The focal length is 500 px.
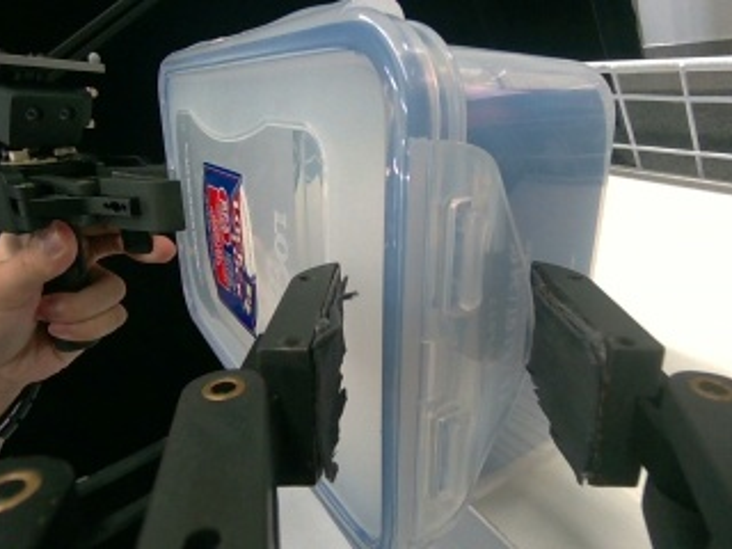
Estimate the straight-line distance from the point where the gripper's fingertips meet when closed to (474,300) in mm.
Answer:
13

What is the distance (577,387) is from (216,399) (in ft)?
0.179

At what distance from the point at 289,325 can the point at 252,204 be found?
0.432ft

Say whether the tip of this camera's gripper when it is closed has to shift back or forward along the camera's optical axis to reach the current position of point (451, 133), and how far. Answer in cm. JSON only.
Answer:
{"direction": "back", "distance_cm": 2.3}

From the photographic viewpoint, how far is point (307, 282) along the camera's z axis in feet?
0.315

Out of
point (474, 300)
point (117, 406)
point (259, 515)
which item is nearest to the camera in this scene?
point (259, 515)

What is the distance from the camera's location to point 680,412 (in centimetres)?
6.1

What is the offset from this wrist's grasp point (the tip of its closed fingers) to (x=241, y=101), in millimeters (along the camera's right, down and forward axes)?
(-62, -72, 79)

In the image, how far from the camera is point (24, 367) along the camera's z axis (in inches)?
11.75

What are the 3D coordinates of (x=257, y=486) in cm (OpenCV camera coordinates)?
(-1.1, 2.1, 5.1)

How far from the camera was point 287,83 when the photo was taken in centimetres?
15.3

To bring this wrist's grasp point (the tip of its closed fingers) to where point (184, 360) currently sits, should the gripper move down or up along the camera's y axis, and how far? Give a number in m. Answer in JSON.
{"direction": "down", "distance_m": 0.206}

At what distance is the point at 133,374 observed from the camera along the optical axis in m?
1.192

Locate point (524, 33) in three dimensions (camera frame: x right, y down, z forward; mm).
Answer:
(479, -726, 1462)

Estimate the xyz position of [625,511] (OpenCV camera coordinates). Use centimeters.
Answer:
(15.6, 14.2, 28.8)

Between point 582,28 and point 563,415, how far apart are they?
1.609 metres

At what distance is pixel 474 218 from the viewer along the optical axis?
0.095 meters

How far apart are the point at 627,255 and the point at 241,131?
0.360 m

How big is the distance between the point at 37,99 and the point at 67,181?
0.208ft

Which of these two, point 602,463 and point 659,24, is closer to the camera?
point 602,463

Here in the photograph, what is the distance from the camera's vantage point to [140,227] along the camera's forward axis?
0.775 ft

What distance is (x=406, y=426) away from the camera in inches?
4.04

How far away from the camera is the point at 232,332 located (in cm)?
25.5

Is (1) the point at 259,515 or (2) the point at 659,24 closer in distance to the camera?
(1) the point at 259,515

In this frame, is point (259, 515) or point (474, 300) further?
point (474, 300)

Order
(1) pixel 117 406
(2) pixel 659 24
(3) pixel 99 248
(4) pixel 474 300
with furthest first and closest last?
(2) pixel 659 24, (1) pixel 117 406, (3) pixel 99 248, (4) pixel 474 300

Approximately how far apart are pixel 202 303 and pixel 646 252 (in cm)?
36.0
